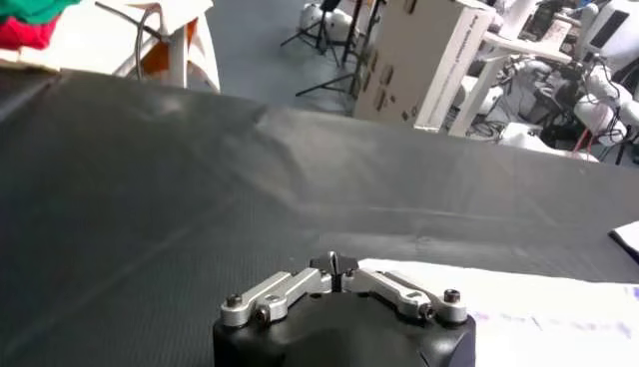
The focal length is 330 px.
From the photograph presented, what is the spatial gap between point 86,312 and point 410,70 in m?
1.35

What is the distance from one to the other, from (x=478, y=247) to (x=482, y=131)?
258.7 centimetres

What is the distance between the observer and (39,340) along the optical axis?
16.1 cm

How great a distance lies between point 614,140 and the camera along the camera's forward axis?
1892mm

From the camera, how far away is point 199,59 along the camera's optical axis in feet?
2.98

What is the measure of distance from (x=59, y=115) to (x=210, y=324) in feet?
0.81

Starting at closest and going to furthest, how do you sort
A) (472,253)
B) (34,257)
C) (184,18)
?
(34,257), (472,253), (184,18)

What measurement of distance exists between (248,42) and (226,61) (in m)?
0.53

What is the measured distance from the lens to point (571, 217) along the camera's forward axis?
360 mm

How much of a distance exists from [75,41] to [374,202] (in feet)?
1.39

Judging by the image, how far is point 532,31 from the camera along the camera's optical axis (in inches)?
49.46

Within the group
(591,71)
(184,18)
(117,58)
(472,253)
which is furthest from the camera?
(591,71)

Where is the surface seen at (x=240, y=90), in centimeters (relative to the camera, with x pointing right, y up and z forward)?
(-53.5, 63.5, 219.8)

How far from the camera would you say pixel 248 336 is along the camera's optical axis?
0.14 m

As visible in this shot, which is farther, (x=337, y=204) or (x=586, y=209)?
(x=586, y=209)

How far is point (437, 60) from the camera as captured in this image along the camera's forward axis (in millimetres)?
1124

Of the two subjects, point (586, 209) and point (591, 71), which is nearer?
point (586, 209)

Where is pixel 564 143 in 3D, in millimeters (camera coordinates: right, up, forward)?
(1529, 262, 2034)

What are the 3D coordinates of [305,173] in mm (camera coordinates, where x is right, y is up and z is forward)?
(-14, 11, 311)

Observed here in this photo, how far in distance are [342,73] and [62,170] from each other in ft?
9.31

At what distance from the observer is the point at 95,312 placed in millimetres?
177

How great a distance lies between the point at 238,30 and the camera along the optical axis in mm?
3083

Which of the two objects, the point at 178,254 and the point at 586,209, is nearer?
the point at 178,254
